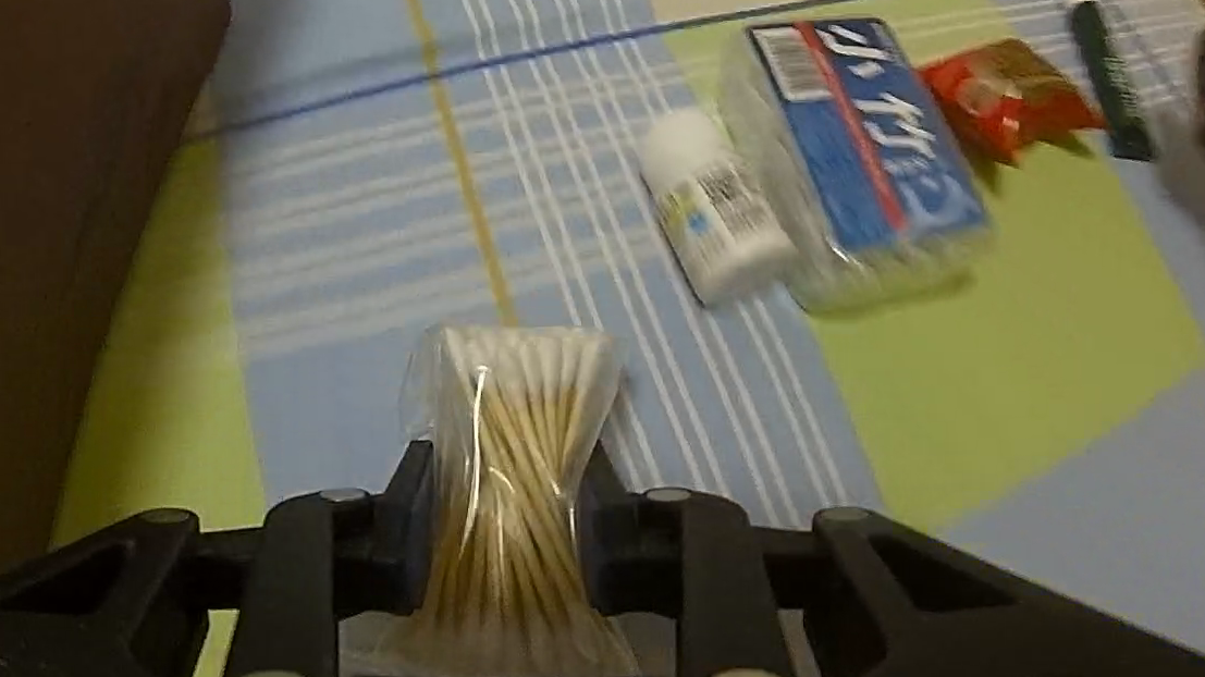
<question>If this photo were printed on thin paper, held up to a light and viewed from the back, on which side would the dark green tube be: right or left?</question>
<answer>Left.</answer>
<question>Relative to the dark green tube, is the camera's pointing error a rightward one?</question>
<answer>No.</answer>
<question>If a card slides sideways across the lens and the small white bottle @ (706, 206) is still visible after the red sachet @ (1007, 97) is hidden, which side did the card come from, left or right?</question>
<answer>Right.</answer>
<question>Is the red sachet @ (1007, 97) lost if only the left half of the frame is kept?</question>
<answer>Yes.</answer>
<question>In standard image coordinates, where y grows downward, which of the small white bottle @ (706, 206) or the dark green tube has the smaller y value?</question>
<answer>The dark green tube.</answer>
